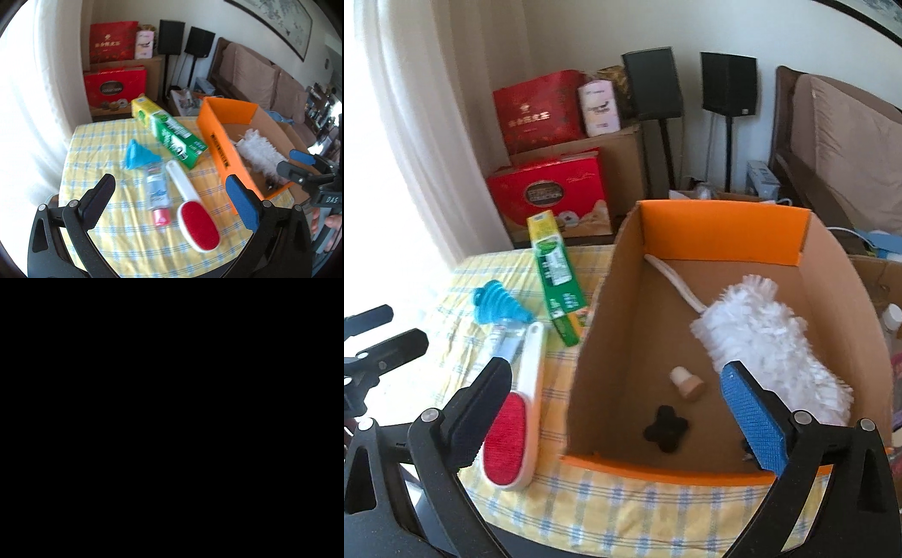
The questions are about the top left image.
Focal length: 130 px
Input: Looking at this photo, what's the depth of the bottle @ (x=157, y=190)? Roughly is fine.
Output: 9 inches
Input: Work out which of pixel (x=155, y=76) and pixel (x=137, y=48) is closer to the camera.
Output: Pixel (x=137, y=48)
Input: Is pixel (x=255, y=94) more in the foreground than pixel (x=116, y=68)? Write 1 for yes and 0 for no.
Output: 0
